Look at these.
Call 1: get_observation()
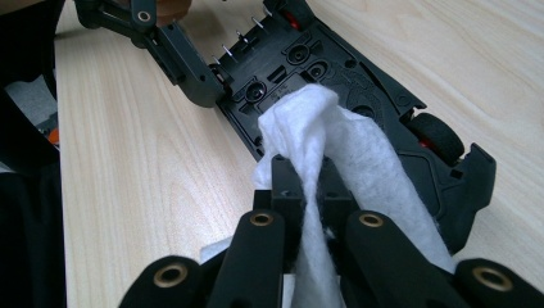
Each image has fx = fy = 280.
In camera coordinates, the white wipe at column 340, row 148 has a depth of 0.091 meters.
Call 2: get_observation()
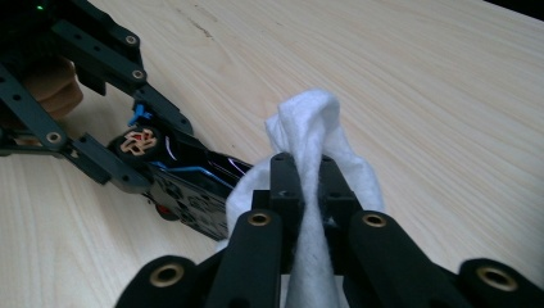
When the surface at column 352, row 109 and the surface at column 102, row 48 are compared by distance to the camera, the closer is the surface at column 102, row 48.
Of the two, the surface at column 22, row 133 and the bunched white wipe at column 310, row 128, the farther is the surface at column 22, row 133.
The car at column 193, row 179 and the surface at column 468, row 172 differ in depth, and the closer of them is the car at column 193, row 179.
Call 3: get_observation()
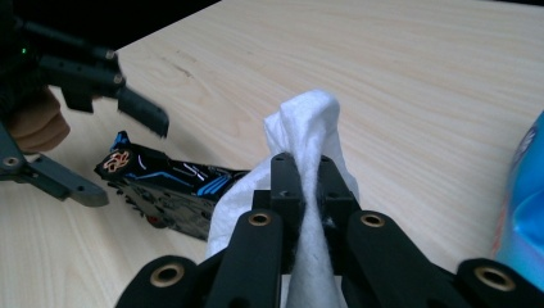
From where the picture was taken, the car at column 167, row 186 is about 0.151 meters away.
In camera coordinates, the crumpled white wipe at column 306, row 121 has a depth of 0.104 meters.
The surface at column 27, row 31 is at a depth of 0.181 meters.
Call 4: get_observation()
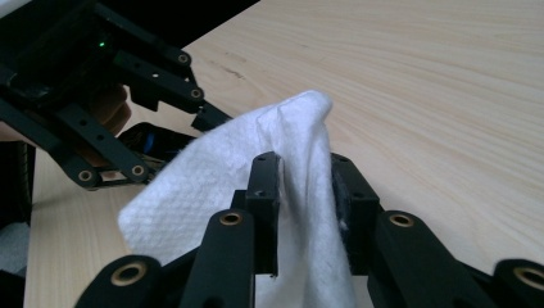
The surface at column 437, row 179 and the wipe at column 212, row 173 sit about 0.133 meters from each other.
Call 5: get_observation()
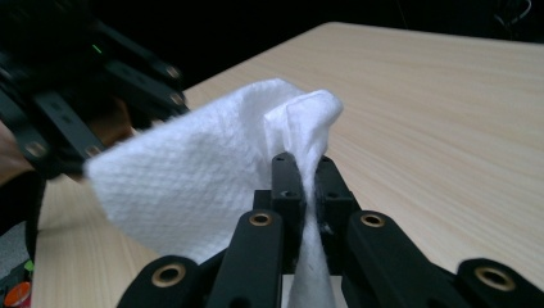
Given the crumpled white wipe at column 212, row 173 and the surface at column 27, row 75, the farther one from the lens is the surface at column 27, row 75.
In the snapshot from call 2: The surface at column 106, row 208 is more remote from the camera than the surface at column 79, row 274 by 0.026 meters.
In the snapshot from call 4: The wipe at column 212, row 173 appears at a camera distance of 0.115 meters.
